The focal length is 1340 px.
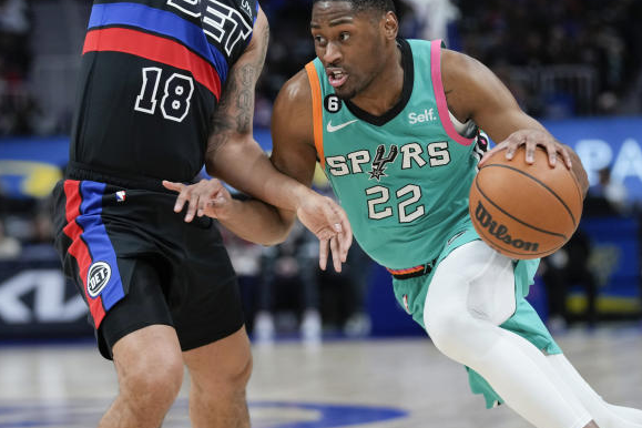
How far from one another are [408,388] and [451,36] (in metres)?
10.1

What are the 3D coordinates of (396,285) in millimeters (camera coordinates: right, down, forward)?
(265, 251, 4697)

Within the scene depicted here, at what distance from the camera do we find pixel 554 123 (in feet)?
56.0

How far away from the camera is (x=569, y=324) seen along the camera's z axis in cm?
1489

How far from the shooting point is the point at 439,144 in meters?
4.41

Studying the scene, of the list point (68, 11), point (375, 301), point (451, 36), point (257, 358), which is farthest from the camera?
point (68, 11)

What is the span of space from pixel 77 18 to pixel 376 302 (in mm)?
10222

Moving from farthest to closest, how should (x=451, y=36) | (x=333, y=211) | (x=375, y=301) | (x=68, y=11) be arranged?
(x=68, y=11) → (x=451, y=36) → (x=375, y=301) → (x=333, y=211)

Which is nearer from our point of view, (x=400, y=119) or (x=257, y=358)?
(x=400, y=119)

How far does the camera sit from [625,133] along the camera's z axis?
16.8 metres

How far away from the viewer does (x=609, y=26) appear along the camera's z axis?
19632 mm

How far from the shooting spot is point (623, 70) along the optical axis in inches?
757

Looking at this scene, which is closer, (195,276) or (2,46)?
(195,276)

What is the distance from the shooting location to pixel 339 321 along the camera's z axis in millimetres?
15706

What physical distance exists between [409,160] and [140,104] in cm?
90

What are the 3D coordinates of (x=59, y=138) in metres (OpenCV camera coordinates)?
(-3.57, -1.04, 18.35)

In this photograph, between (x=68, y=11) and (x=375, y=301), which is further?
(x=68, y=11)

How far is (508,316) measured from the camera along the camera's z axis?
4.24 m

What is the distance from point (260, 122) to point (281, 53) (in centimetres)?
191

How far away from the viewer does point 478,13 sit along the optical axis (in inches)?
825

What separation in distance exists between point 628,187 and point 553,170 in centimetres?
1321

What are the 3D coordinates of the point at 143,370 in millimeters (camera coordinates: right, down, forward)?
(-516, 456, 3919)

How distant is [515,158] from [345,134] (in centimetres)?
64
